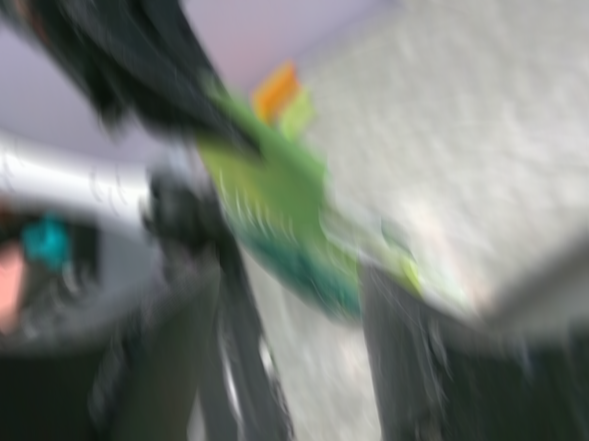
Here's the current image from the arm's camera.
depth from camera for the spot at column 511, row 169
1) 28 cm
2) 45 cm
2
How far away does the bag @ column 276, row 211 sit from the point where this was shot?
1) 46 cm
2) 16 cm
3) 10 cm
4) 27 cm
4
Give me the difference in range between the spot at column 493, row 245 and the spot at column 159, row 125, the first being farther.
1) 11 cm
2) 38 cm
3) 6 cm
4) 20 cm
4
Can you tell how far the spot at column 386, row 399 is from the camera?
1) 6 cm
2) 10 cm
2
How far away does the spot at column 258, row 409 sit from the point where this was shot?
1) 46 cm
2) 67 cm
1
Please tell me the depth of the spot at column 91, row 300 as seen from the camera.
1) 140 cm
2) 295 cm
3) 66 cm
3
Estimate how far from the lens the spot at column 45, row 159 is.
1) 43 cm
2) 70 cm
1
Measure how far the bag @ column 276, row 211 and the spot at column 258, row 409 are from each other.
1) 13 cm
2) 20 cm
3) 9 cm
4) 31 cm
4
